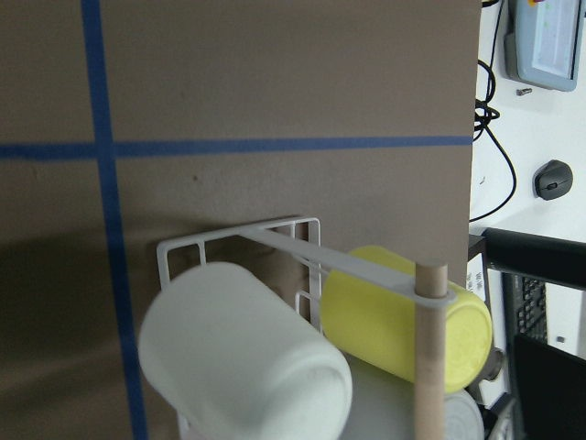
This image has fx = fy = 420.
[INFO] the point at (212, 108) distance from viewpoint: 11.6 in
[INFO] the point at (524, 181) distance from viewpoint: 30.7 in
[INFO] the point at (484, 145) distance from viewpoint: 27.1 in
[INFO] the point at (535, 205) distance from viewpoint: 32.1 in
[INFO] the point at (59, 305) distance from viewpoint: 9.9 in
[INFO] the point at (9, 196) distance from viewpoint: 9.1 in
